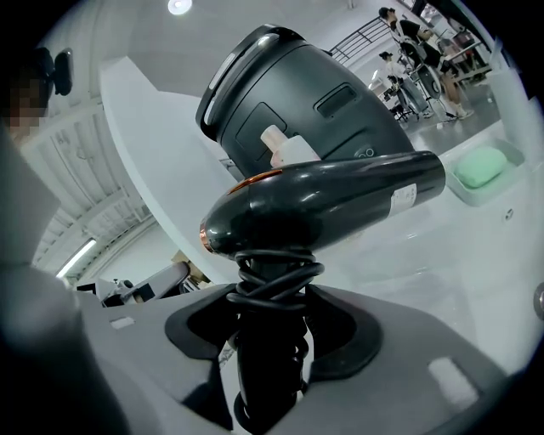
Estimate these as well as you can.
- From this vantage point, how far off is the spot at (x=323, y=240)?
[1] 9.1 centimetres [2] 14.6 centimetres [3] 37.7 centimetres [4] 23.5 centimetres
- 1
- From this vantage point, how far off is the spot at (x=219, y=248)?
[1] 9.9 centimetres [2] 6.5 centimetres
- 1
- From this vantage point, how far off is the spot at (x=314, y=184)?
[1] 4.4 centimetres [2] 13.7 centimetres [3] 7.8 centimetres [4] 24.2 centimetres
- 3
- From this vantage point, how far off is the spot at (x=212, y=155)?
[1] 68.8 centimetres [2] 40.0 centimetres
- 2
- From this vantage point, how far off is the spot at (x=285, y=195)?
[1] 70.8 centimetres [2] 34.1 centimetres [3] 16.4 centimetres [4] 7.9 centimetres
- 4
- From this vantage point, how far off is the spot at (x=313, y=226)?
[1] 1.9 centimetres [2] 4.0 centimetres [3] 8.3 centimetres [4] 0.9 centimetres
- 3
